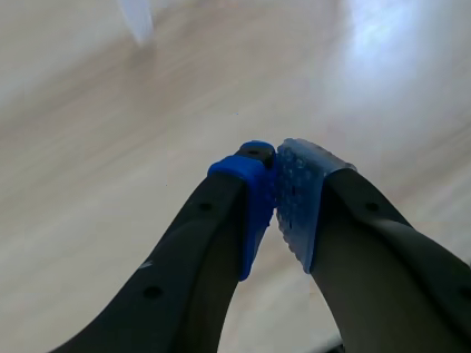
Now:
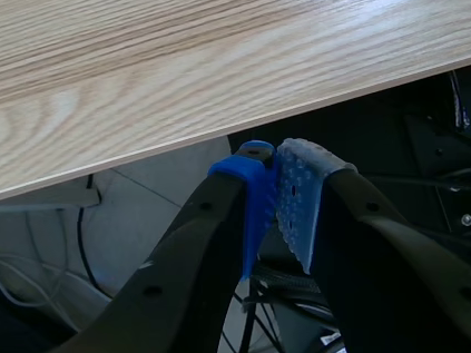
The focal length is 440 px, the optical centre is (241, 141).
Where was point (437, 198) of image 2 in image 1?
out of view
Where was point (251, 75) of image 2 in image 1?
hidden
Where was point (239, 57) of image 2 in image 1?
hidden
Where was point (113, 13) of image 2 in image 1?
hidden
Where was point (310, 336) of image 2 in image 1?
out of view
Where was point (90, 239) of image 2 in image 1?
out of view
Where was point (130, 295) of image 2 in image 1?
on the gripper
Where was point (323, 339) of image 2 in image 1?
out of view
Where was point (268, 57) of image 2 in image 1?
hidden
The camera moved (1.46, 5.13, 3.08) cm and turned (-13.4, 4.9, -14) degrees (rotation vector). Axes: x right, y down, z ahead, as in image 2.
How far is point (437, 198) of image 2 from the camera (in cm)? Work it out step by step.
Same point in image 1: out of view, so can't triangulate
Depth ≈ 38.2 cm
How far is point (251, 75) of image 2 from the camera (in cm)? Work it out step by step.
Same point in image 1: hidden, so can't triangulate
Depth ≈ 17.8 cm
